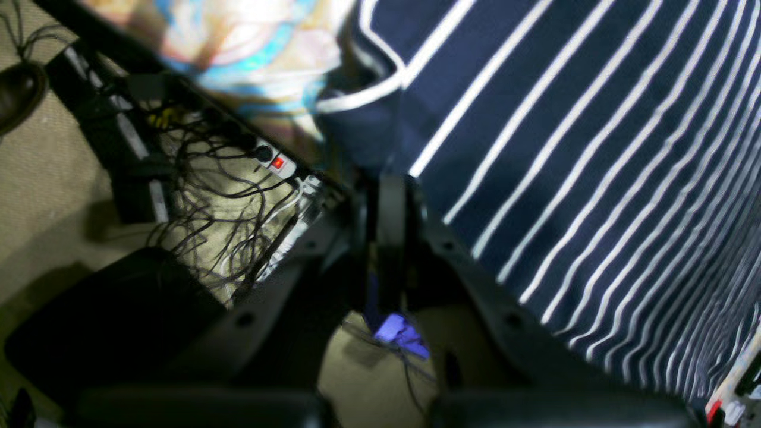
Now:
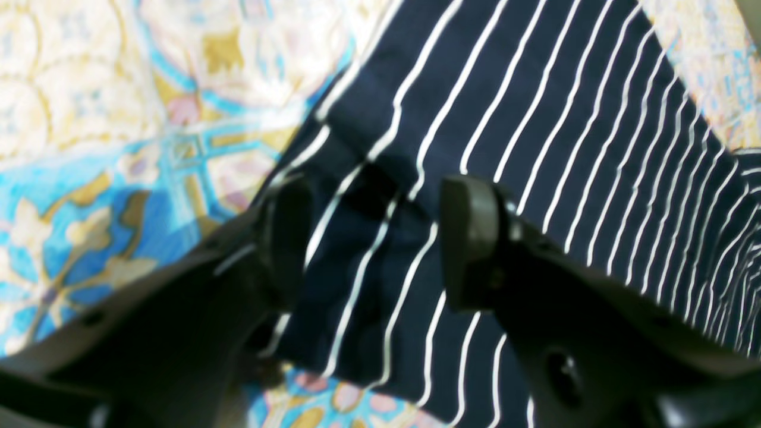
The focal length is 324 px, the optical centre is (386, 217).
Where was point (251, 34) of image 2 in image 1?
out of view
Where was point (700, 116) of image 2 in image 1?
out of view
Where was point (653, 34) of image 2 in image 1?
out of view
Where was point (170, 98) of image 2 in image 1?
out of view
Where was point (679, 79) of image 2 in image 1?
out of view
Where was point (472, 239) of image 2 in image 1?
moved
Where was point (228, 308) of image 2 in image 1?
on the gripper
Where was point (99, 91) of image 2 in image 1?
out of view
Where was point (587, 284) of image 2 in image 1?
on the gripper
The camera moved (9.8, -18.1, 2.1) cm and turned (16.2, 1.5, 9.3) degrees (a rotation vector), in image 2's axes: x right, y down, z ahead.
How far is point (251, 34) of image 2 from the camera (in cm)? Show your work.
Match in image 1: out of view, so can't triangulate
Depth: about 13.7 cm
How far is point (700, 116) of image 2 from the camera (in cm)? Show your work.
Match in image 1: out of view, so can't triangulate
Depth: about 32.7 cm
